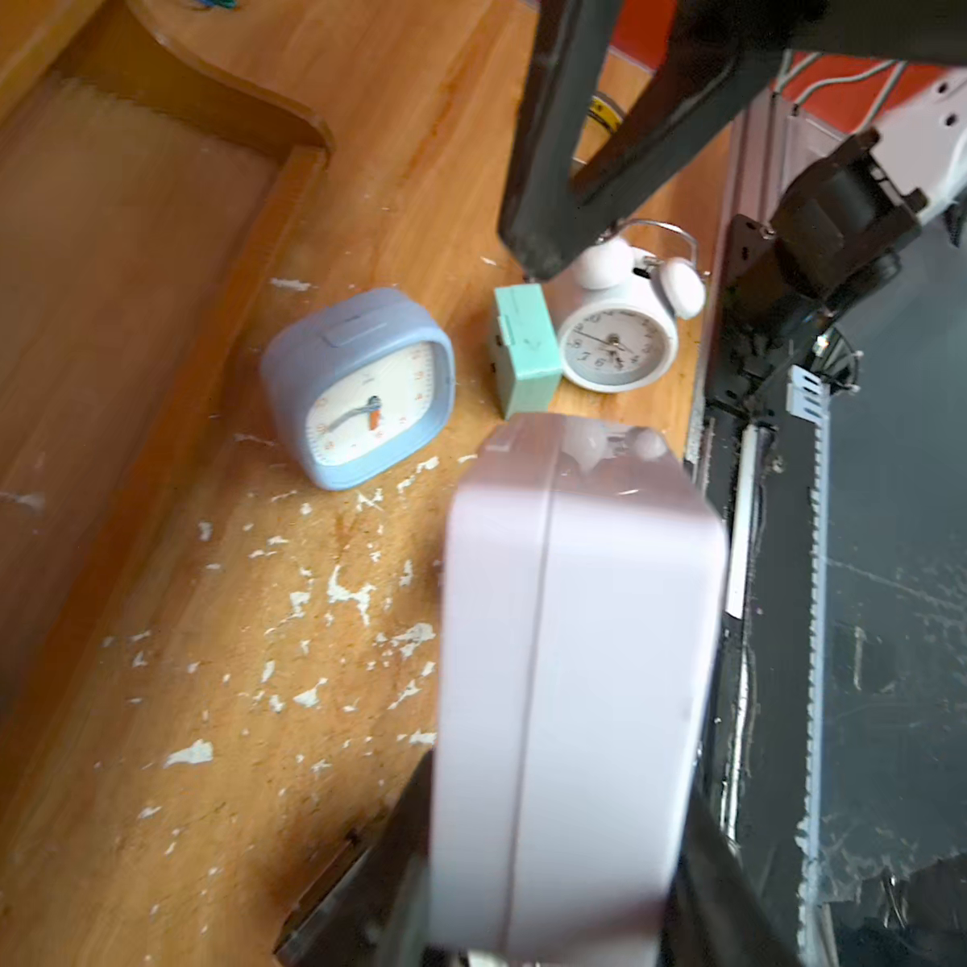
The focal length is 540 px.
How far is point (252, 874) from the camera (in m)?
0.246
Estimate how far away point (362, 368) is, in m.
0.248
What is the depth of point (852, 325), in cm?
51.0
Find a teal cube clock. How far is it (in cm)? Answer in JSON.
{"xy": [527, 357], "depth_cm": 31.2}
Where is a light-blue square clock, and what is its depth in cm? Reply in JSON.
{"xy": [360, 364], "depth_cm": 24.6}
